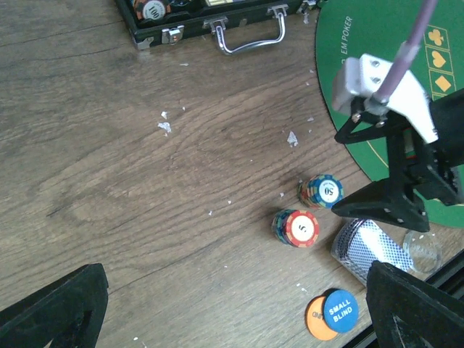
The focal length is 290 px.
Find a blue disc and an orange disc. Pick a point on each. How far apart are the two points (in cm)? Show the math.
Blue disc: pixel (341, 304), depth ≈ 34.1 cm
Orange disc: pixel (317, 328), depth ≈ 33.1 cm
Gap across the image ≈ 3.9 cm
Depth gap = 34.1 - 33.1 = 1.0 cm
Total distance = √(gap across the image² + depth gap²) = √(3.9² + 1.0²) = 4.0 cm
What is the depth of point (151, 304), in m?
0.290
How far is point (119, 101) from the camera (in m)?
0.323
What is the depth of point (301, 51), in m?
0.411
